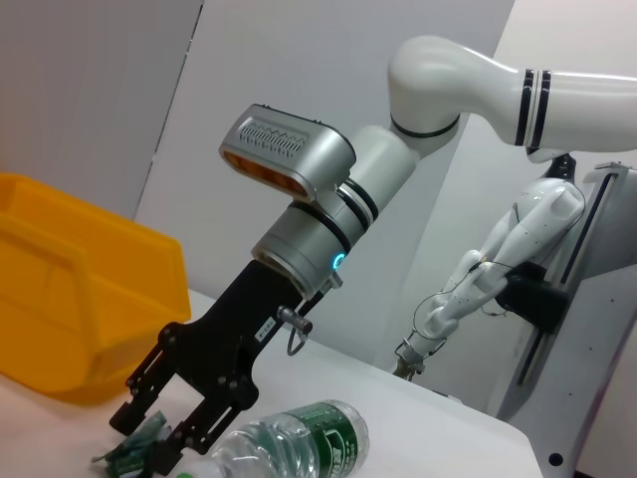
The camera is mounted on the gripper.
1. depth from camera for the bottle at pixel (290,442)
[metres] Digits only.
0.39
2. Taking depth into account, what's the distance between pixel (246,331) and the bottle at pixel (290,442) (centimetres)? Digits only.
8
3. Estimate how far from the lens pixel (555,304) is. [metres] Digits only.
2.01
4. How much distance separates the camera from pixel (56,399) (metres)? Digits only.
0.46
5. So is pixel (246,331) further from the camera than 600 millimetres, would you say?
No
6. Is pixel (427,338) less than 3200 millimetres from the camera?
Yes
